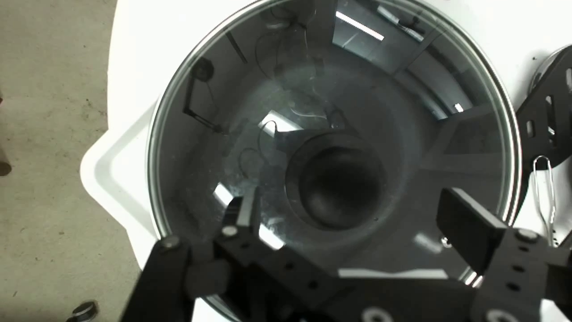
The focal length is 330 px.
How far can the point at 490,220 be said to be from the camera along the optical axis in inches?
5.01

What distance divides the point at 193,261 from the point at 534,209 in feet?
1.134

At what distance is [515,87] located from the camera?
32.0 cm

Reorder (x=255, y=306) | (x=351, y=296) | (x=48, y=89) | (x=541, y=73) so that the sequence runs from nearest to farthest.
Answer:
(x=351, y=296)
(x=255, y=306)
(x=541, y=73)
(x=48, y=89)

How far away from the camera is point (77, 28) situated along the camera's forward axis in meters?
1.011

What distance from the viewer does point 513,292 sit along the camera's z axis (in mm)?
82

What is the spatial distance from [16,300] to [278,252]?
4.590ft

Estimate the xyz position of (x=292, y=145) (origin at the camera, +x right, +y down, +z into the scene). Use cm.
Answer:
(0.5, -1.5, 30.1)

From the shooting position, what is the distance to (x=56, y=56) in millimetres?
1021

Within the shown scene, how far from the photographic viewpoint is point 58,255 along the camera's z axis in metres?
1.070

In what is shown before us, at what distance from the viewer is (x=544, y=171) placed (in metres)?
0.312

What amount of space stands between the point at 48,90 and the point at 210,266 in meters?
1.198

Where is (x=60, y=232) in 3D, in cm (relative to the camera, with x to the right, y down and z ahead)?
(-73.2, 22.9, 106.4)

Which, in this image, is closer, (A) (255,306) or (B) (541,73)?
(A) (255,306)

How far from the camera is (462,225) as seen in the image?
14.0cm

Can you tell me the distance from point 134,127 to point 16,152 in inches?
40.36

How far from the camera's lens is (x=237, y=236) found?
11.2 centimetres

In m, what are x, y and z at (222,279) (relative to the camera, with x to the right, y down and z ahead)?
(-0.022, 0.041, 0.113)

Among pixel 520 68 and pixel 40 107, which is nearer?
pixel 520 68

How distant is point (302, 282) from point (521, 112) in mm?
318

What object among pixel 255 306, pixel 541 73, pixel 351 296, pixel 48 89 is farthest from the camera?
pixel 48 89

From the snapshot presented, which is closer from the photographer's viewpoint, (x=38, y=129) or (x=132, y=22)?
(x=132, y=22)
